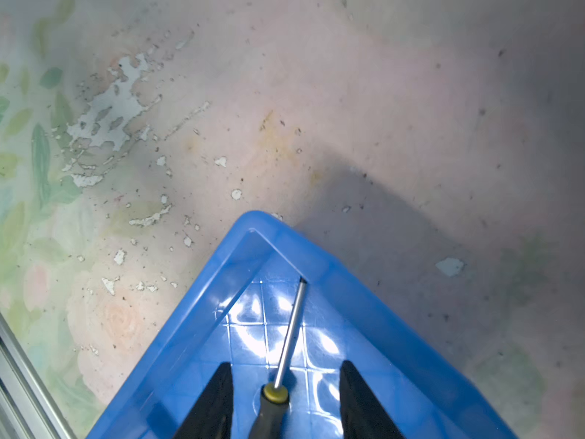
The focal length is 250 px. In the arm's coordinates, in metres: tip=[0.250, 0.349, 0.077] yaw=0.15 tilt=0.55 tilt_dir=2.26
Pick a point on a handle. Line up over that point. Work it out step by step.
Handle: pixel (267, 418)
Where the gripper would land: (307, 322)
Gap right in the picture: about -0.021 m
Gap up in the picture: about -0.049 m
Picture right, in the arm's axes = (cos(yaw), sin(yaw)) = (cos(0.15), sin(0.15)) = (0.989, 0.149)
Picture up, in the arm's axes = (-sin(yaw), cos(yaw)) = (-0.149, 0.989)
Move = gap right * picture right + gap up * picture up = -0.021 * (0.989, 0.149) + (-0.049) * (-0.149, 0.989) = (-0.013, -0.052) m
Target = tip + move = (0.250, 0.349) + (-0.013, -0.052) = (0.237, 0.297) m
Length of the move = sqrt((-0.013)^2 + (-0.052)^2) = 0.054 m
Lined up already (within 0.02 m)? 0.054 >= 0.02, so no
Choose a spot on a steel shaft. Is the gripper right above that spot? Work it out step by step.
Steel shaft: pixel (291, 329)
Where the gripper would land: (307, 322)
Gap right in the picture: about -0.009 m
Gap up in the picture: about -0.004 m
Picture right, in the arm's axes = (cos(yaw), sin(yaw)) = (cos(0.15), sin(0.15)) = (0.989, 0.149)
Picture up, in the arm's axes = (-sin(yaw), cos(yaw)) = (-0.149, 0.989)
Move = gap right * picture right + gap up * picture up = -0.009 * (0.989, 0.149) + (-0.004) * (-0.149, 0.989) = (-0.008, -0.005) m
Target = tip + move = (0.250, 0.349) + (-0.008, -0.005) = (0.242, 0.344) m
Length of the move = sqrt((-0.008)^2 + (-0.005)^2) = 0.009 m
Lined up (within 0.02 m)? 0.009 < 0.02, so yes
